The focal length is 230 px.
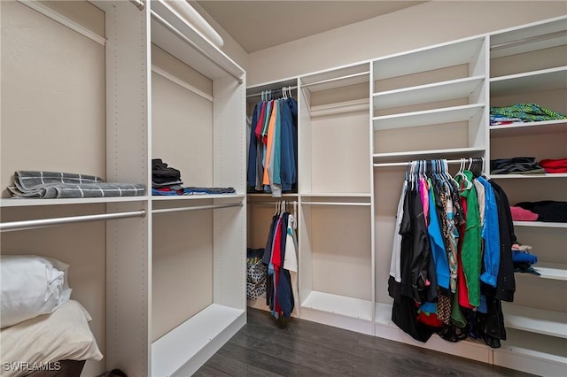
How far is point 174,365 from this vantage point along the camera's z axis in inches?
54.6

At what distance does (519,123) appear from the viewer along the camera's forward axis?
152 cm

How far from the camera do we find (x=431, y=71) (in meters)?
2.01

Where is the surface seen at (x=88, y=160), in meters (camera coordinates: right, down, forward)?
(-1.07, -0.15, 1.24)

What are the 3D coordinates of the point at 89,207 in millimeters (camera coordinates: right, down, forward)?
(-1058, 104, 1229)

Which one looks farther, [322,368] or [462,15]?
[462,15]

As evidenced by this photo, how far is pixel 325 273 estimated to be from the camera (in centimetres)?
239

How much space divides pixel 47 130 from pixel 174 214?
894 millimetres

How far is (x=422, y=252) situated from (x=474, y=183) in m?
0.60

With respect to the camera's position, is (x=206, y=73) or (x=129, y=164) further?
(x=206, y=73)

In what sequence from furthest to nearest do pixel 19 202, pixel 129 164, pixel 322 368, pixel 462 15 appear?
pixel 462 15 → pixel 322 368 → pixel 129 164 → pixel 19 202

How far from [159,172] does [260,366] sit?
1.46 metres

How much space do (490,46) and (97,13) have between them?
8.51 feet

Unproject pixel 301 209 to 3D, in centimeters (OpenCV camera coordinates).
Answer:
(17, 20, 214)

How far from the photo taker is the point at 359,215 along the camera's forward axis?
7.45 ft

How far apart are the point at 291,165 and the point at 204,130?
33.9 inches

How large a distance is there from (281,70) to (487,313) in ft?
9.21

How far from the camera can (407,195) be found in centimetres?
173

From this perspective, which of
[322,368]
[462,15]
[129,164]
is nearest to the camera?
[129,164]

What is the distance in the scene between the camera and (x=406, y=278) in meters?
1.62

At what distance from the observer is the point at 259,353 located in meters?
1.67

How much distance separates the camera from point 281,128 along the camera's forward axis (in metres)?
2.11
